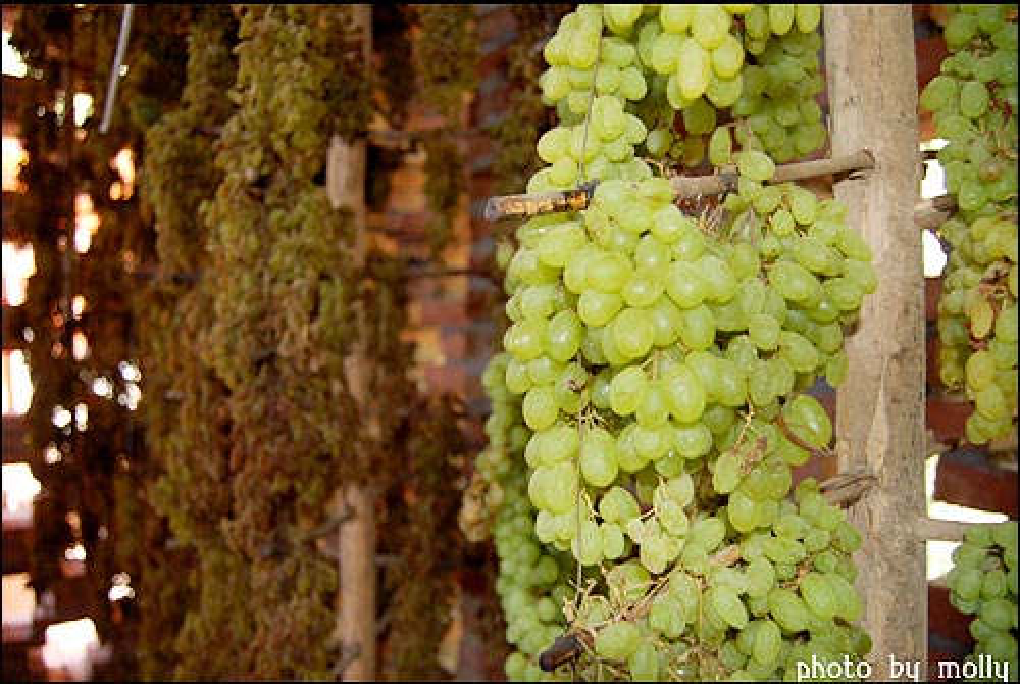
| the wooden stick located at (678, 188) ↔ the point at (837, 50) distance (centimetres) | 15.9 |
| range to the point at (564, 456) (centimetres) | 86.5 |
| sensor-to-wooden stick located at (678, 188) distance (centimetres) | 86.5 |
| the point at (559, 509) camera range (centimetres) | 86.0 |
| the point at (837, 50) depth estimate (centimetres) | 93.6 |
